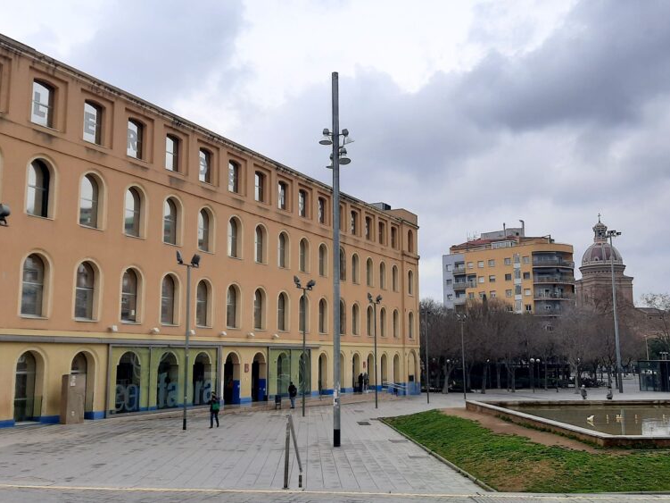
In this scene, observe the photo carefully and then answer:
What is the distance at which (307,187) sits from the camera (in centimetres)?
4859

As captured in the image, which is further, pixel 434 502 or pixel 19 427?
pixel 19 427

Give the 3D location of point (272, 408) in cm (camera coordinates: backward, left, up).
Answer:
(-3849, 351, -884)

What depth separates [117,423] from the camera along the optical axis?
2889 cm

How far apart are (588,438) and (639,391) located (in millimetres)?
47229

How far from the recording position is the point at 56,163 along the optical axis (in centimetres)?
2979

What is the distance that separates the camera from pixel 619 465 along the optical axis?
571 inches

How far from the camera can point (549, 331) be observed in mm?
72317

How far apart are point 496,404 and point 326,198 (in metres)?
24.9

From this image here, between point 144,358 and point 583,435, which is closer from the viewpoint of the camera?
point 583,435

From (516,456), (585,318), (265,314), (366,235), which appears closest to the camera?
(516,456)

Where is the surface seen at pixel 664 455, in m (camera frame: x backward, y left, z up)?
(-15.16, -7.36, -4.54)

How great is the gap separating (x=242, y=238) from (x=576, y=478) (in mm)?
29742

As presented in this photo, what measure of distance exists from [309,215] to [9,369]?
25.4m

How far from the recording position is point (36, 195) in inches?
1154

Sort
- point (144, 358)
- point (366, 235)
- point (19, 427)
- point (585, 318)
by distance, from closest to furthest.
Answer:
1. point (19, 427)
2. point (144, 358)
3. point (366, 235)
4. point (585, 318)

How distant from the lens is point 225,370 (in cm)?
4075

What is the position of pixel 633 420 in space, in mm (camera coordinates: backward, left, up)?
(-24510, -10791, -6087)

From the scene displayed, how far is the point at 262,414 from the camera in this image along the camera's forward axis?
35.1 meters

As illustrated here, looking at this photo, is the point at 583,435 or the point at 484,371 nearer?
the point at 583,435

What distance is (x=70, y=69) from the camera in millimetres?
30635

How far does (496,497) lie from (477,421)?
11.4 m

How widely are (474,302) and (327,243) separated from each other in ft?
95.4
